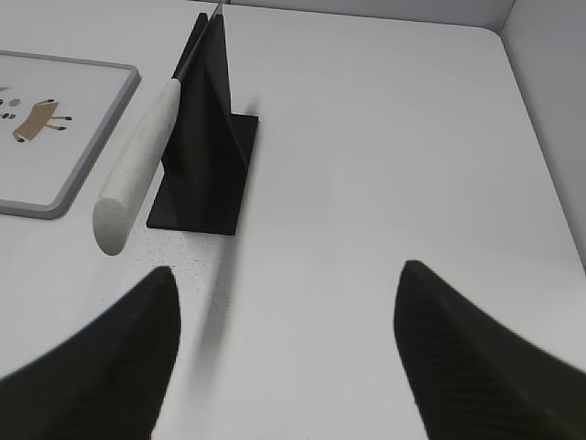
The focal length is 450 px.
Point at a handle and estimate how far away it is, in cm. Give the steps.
Pixel: (140, 162)
Endpoints: (118, 157), (155, 172)
Size in the image = sqrt((155 - 118)^2 + (172 - 157)^2) = 40 px
Actual size ≈ 2.3 cm
Distance from the camera = focal length * actual size / size in the image = 450 * 2.3 / 40 = 25.9 cm
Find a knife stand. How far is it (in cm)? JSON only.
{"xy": [206, 137], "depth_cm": 38.4}
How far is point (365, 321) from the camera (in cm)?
35.6
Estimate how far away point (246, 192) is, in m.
0.43
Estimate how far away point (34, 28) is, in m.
0.59
